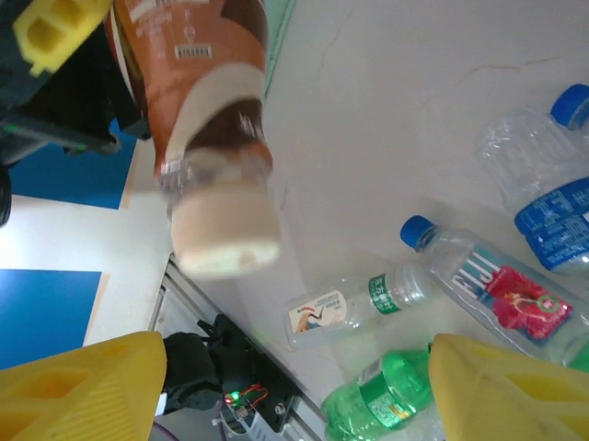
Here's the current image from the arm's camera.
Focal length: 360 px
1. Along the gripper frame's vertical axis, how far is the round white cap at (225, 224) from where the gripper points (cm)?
3 cm up.
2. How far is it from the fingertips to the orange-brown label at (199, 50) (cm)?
9 cm.
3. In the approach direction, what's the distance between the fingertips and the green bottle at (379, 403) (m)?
0.14 m.
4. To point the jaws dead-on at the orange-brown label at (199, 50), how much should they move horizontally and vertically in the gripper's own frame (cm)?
3 cm to the left and 7 cm up.
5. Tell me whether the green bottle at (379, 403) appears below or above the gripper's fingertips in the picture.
Below.
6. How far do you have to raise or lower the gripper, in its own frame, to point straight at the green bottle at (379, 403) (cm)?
22 cm down.
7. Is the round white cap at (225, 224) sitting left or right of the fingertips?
Left.
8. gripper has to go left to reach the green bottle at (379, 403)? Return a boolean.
False
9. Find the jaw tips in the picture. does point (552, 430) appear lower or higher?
Lower.
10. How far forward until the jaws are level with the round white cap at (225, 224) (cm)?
2 cm.
